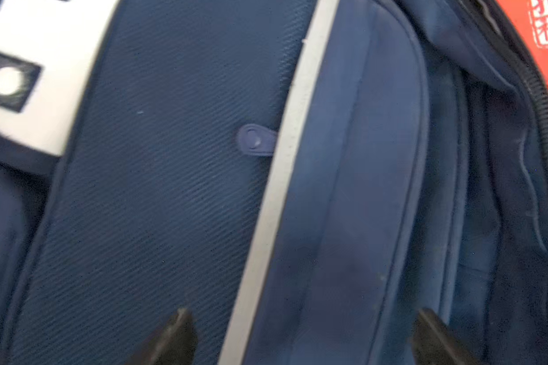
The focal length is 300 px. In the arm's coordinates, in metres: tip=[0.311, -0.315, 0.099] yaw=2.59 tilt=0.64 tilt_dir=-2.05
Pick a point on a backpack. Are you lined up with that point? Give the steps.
Backpack: at (218, 104)
Spot straight below the gripper: (305, 300)
Gap right in the picture ≈ -0.037 m
Gap up in the picture ≈ 0.075 m
Picture right, in the arm's axes = (cos(yaw), sin(yaw)) = (cos(2.59), sin(2.59)) = (-0.852, 0.524)
Picture up, in the arm's axes = (-sin(yaw), cos(yaw)) = (-0.524, -0.852)
Move = gap right × picture right + gap up × picture up = -0.037 × (-0.852, 0.524) + 0.075 × (-0.524, -0.852) = (-0.008, -0.083) m
Goal = tip + move = (0.311, -0.315) + (-0.008, -0.083) = (0.303, -0.398) m
Length of the move = √((-0.008)² + (-0.083)²) = 0.083 m
Lined up (within 0.02 m)? 0.083 ≥ 0.02, so no
